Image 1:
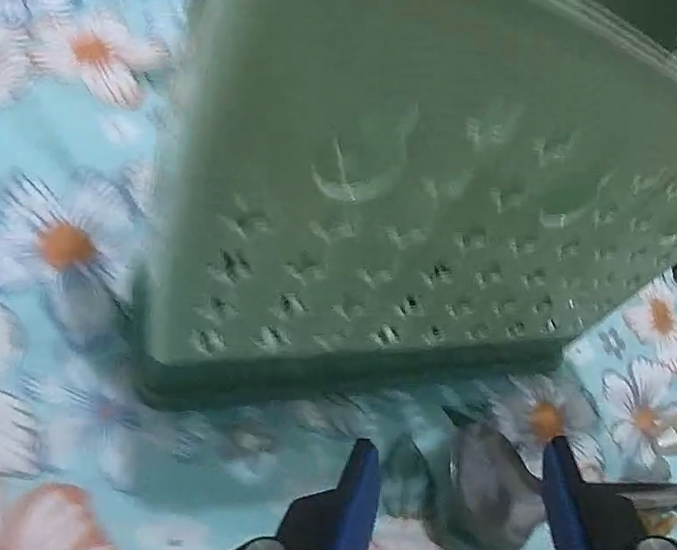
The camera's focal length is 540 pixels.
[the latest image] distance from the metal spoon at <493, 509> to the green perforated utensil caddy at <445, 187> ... 10.5 cm
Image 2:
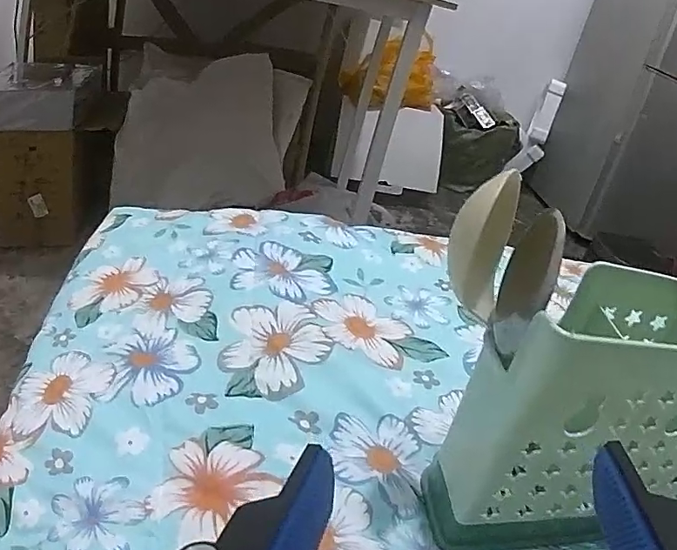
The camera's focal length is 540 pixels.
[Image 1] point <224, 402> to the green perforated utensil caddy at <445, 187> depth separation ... 4.7 cm
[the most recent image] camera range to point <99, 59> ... 133.2 cm
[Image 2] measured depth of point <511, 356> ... 20.2 cm
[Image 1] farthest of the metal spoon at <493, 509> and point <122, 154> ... point <122, 154>
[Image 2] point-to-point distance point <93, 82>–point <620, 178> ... 176.2 cm
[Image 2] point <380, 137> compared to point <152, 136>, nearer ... point <380, 137>
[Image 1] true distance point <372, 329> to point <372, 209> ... 5.5 cm
